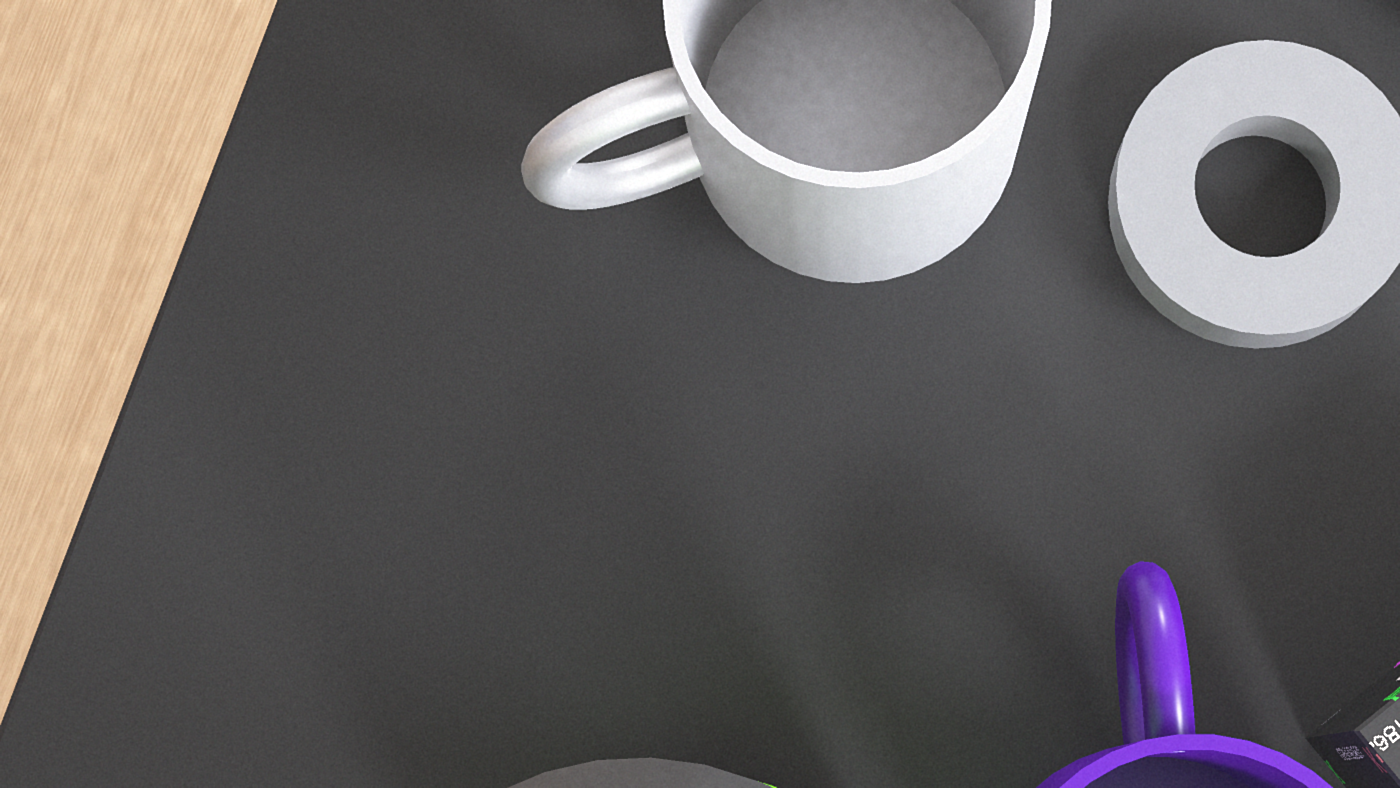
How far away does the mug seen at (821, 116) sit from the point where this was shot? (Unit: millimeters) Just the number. 652
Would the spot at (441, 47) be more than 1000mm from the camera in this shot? no
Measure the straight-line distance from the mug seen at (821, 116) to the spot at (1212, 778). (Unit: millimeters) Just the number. 172
